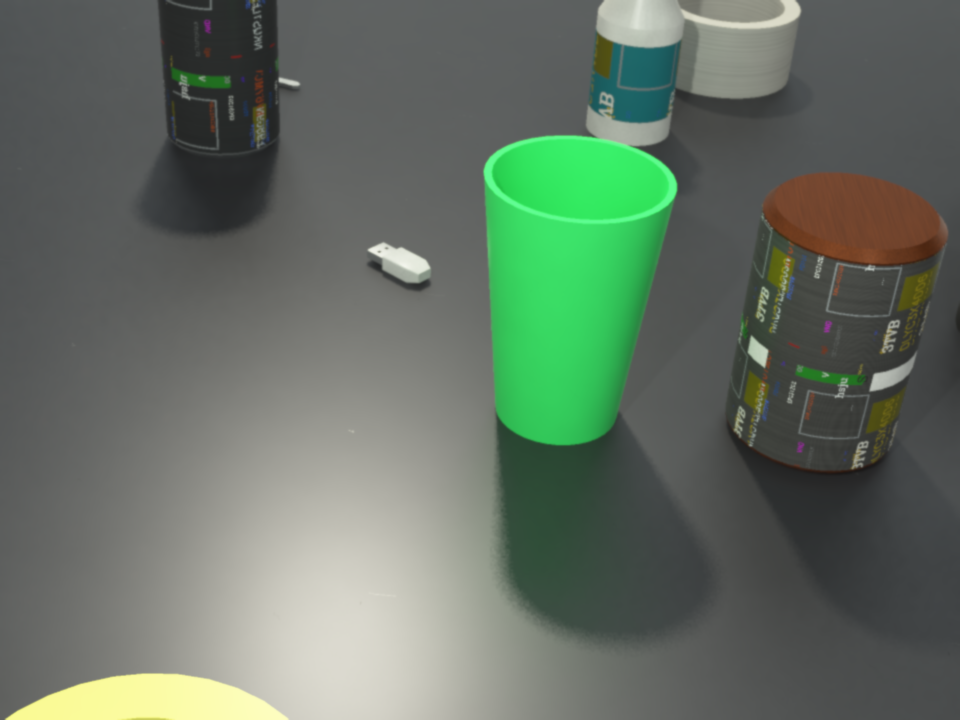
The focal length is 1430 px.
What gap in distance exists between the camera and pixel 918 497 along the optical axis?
0.603 metres

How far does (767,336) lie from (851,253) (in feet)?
0.180

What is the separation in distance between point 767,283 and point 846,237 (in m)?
0.039

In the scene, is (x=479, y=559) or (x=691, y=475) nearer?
(x=479, y=559)

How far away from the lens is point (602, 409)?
2.014 feet

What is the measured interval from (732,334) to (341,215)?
0.224 meters

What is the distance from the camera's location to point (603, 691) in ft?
1.646

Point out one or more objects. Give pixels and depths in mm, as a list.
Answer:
- cup (569, 278): 562 mm

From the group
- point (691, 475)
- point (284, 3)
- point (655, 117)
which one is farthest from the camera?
point (284, 3)

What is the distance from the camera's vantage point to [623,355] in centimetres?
60.1

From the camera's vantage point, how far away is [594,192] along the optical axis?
617mm

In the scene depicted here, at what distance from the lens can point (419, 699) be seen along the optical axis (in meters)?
0.494

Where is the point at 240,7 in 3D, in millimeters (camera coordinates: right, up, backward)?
(-130, 192, -779)

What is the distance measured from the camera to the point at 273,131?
83.8cm

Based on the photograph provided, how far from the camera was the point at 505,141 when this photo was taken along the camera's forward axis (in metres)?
0.869

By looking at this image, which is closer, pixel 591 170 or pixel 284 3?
pixel 591 170

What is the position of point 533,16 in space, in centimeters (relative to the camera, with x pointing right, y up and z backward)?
(3.9, 25.1, -104.9)

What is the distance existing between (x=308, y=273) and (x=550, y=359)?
18.5 cm
